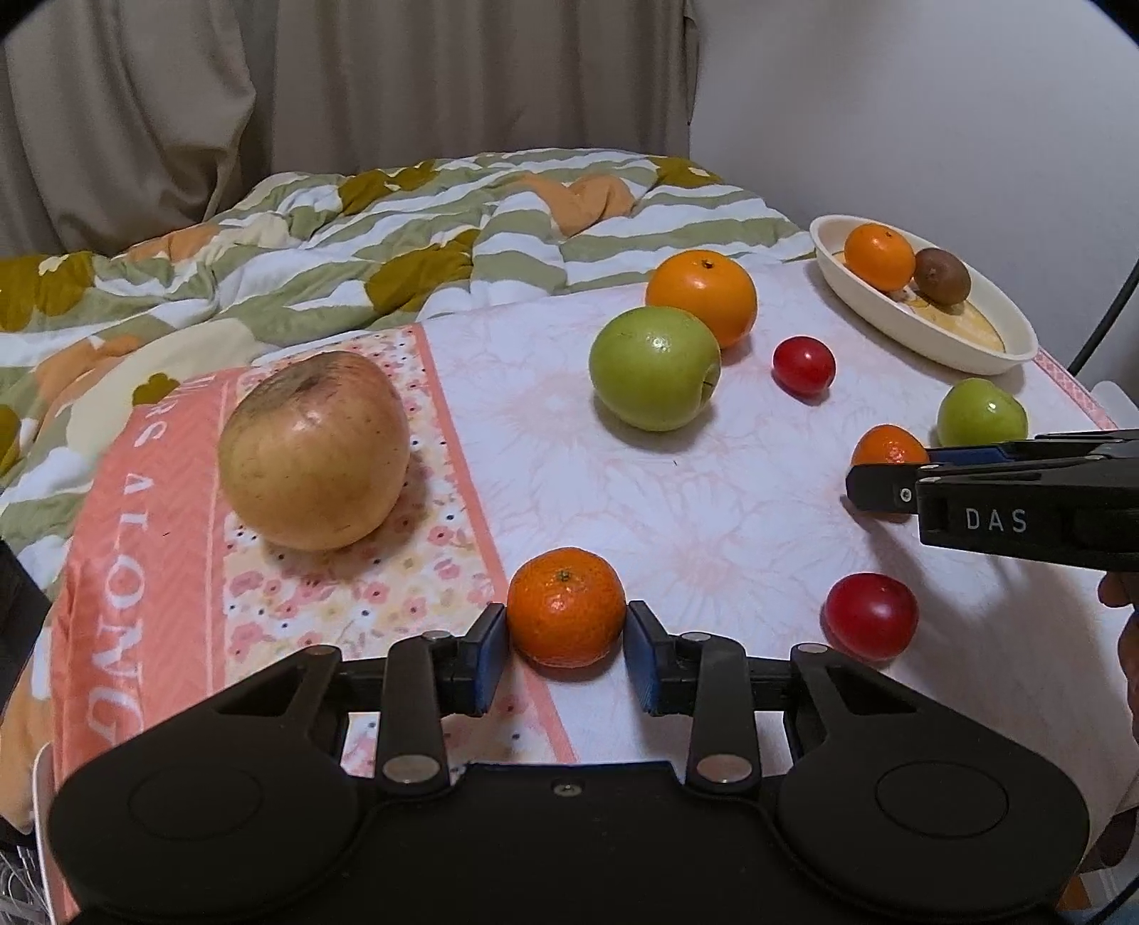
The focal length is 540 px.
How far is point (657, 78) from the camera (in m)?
1.10
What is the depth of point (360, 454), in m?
0.16
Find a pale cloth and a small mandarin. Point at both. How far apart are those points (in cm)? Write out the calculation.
Pale cloth: pixel (641, 492), depth ≈ 21.0 cm
Small mandarin: pixel (567, 605), depth ≈ 13.9 cm
Offset across the image ≈ 4.2 cm
Depth offset = 21.0 − 13.9 = 7.1 cm
Distance = √(offset across the image² + depth offset²) = √(4.2² + 7.1²) = 8.2 cm
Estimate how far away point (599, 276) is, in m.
0.70
